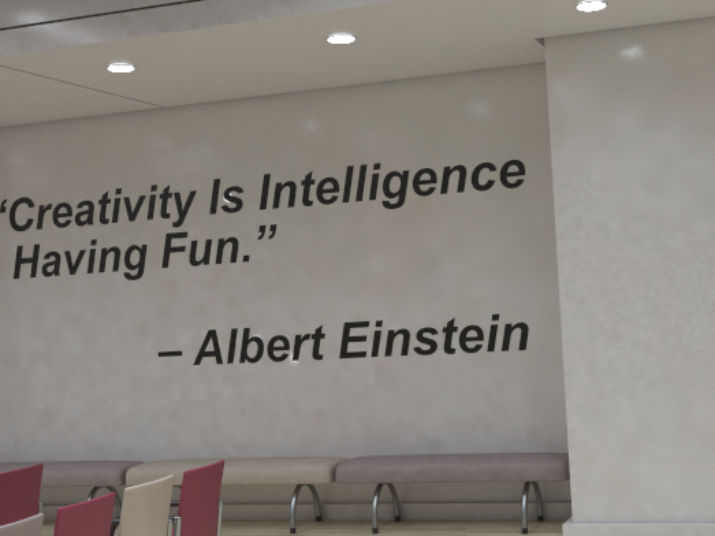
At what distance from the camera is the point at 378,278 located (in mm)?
9779

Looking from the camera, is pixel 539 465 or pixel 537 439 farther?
pixel 537 439

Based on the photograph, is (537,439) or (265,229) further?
(265,229)

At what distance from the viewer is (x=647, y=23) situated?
806 cm

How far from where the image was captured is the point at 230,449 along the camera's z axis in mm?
10271

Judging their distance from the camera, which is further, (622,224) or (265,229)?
(265,229)

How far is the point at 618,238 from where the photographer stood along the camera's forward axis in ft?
26.9

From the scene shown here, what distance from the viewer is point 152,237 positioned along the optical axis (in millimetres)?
10565

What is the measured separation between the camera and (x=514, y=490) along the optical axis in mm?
9332

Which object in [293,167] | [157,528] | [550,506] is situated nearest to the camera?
[157,528]

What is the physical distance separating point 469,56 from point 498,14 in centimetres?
128

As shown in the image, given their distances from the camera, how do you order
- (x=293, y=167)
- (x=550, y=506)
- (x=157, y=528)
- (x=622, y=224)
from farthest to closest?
(x=293, y=167) > (x=550, y=506) > (x=622, y=224) > (x=157, y=528)

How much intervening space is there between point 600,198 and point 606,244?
0.31 m

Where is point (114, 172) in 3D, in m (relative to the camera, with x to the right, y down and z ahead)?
(-2.09, -0.82, 10.71)

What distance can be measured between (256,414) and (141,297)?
4.80 ft

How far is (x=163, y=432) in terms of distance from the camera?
10511 millimetres

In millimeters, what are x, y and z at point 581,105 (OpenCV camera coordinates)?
(1545, -1117, 8300)

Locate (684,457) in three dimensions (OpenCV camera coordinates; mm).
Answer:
(2205, 1278, 8010)

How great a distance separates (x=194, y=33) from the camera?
781 cm

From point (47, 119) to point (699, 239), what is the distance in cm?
581

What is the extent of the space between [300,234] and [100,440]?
261 centimetres

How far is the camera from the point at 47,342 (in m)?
11.0

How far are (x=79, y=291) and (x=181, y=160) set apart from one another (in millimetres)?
1504
